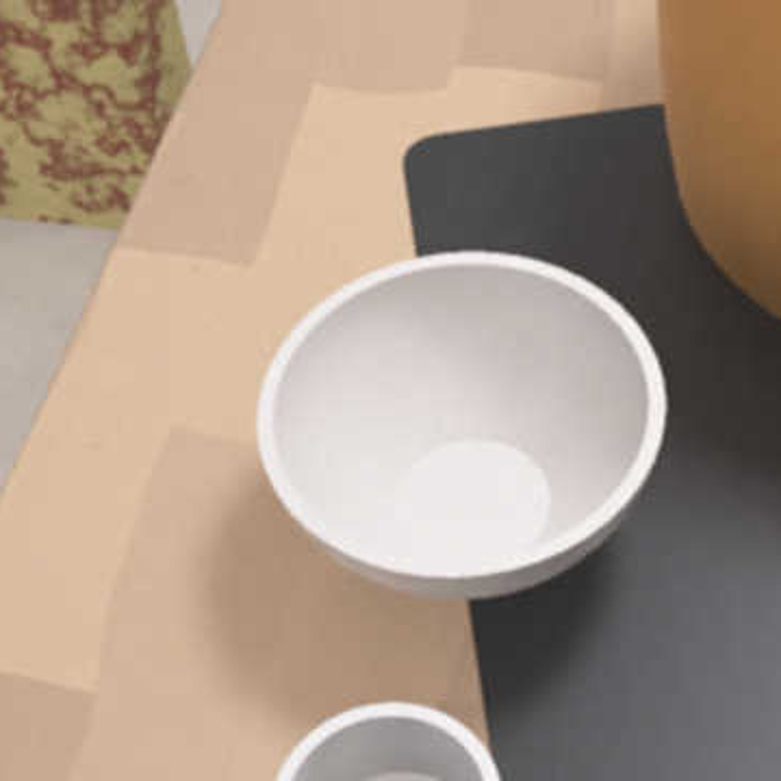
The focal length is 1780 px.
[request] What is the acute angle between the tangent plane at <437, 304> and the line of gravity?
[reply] About 21 deg.
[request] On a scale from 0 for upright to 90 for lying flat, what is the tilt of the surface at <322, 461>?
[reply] About 33 deg.
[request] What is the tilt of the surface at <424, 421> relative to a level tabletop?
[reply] About 46 deg.
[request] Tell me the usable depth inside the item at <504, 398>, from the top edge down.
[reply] About 0.050 metres.
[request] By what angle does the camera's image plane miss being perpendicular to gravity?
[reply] About 39 deg.
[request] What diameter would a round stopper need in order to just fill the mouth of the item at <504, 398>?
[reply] About 0.107 metres.
